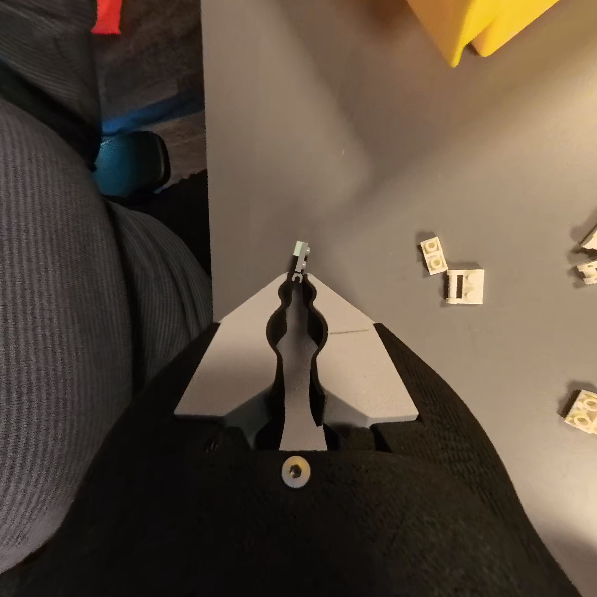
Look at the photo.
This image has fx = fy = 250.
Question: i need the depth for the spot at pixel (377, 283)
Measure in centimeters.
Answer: 13.8 cm

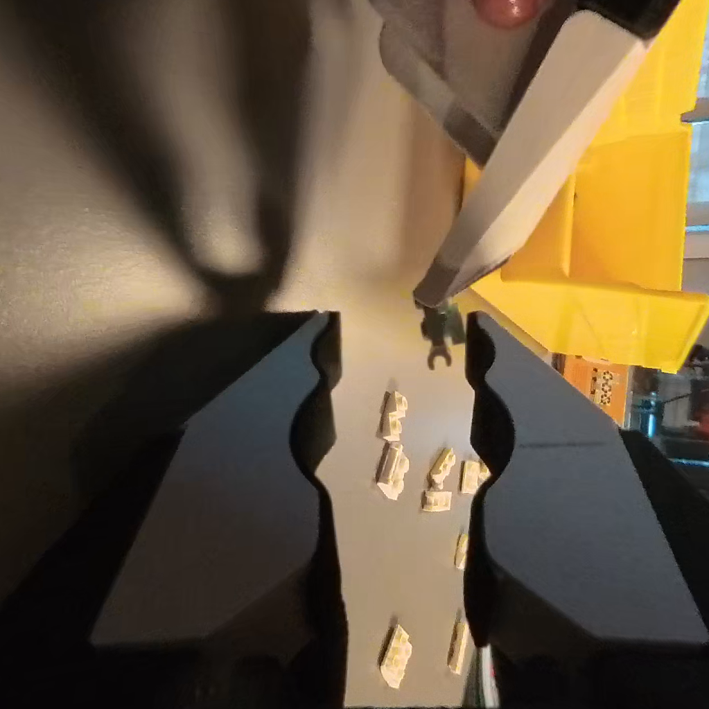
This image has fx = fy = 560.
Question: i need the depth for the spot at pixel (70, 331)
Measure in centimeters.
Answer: 9.3 cm

